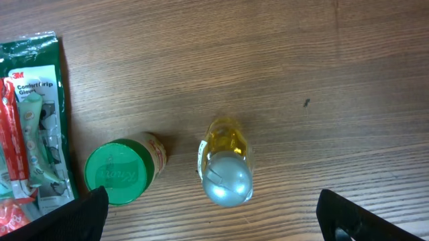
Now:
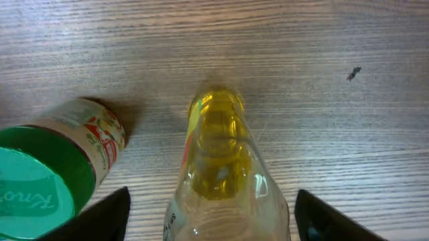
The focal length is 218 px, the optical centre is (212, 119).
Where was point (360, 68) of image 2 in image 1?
[309, 99]
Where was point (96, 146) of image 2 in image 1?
[154, 153]
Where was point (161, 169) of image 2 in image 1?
[189, 179]
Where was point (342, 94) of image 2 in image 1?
[303, 116]
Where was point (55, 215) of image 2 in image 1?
[135, 185]
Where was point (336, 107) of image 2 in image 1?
[301, 125]
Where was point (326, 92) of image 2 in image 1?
[292, 116]
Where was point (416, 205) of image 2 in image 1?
[389, 199]
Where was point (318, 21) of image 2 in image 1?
[276, 76]
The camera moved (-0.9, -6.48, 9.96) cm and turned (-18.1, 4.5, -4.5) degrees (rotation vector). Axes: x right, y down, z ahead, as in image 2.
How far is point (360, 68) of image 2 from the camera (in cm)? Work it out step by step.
In image 1: (309, 99)
Lens distortion: small
Corrected for the turn = (309, 99) rotated by (18.1, -4.5, 4.5) degrees = (300, 35)
Shift in x = 300 − 360 = -60 px
Pixels from centre = 300 − 212 = 88 px
Depth = (focal length × move right − pixels from centre × move ahead) / shift = (218 × (-0.9) − 88 × 9.96) / (-60) = (-196.2 − 876.48) / (-60) = -1072.68 / (-60) = 17.9 cm
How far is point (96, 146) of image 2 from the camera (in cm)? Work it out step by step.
In image 1: (154, 153)
Lens distortion: small
Corrected for the turn = (154, 153) rotated by (18.1, -4.5, 4.5) degrees = (135, 78)
Shift in y = 78 − 146 = -68 px
Pixels from centre = 78 − 119 = -41 px
Depth = (focal length × move down − pixels from centre × move ahead) / shift = (218 × (-6.48) − (-41) × 9.96) / (-68) = (-1412.64 − (-408.36)) / (-68) = -1004.28 / (-68) = 14.8 cm
